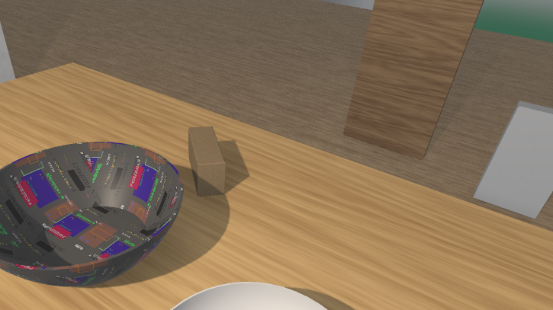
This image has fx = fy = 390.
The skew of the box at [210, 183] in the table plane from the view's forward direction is 21 degrees.
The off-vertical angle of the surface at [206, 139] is 90 degrees.
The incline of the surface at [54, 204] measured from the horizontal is 52 degrees.
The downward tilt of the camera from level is 31 degrees.
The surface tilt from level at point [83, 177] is 57 degrees.
